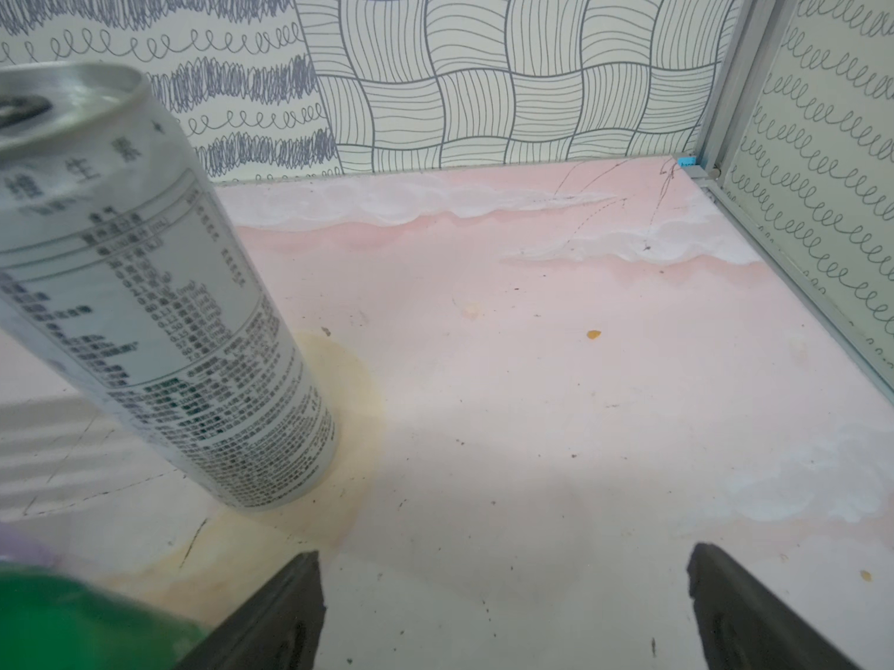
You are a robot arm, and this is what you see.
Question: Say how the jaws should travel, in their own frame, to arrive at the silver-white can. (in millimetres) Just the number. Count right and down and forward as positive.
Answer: [-89, -66, +21]

